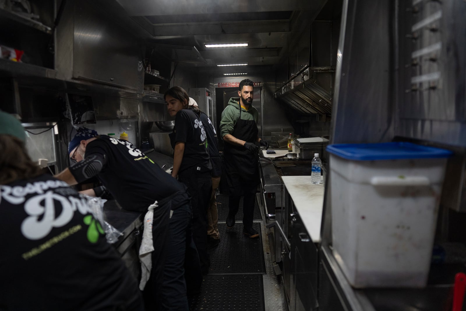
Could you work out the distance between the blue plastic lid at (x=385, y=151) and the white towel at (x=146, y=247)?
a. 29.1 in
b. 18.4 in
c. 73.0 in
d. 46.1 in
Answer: d
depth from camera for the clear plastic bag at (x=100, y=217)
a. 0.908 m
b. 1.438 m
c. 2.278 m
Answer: b
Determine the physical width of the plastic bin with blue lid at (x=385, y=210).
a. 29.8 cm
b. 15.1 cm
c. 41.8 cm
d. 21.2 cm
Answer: a
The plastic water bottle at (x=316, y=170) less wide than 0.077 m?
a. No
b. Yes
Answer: b
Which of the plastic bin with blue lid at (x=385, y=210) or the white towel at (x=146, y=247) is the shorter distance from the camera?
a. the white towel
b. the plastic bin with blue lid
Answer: b
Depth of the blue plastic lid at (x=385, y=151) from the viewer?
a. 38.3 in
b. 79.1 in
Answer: a
